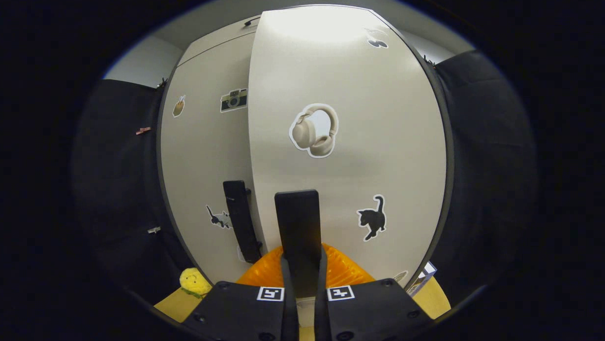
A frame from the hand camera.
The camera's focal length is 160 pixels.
[request] Which has the larger distance to the camera, the point at <321, 122> or the point at <183, 185>?
[reply] point at <183, 185>
[request] How far is the black cat at <372, 218> away from the point at <222, 259> in centimeters?
[reply] 36.8
[request] I'm wondering how far the point at <174, 132> is from the point at <195, 162>. (Unit: centimeters)
[reply] 12.0
